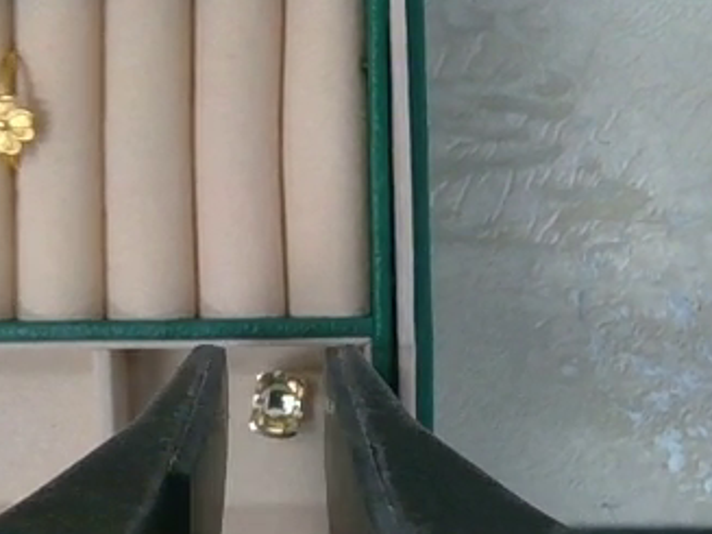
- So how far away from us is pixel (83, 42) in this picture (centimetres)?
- 16.3 centimetres
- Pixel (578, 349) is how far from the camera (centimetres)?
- 21.6 centimetres
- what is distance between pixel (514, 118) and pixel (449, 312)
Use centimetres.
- 4.6 centimetres
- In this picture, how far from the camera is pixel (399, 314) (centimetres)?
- 15.7 centimetres
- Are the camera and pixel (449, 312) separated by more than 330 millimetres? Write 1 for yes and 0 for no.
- 0
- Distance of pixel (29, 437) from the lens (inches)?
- 6.9 inches
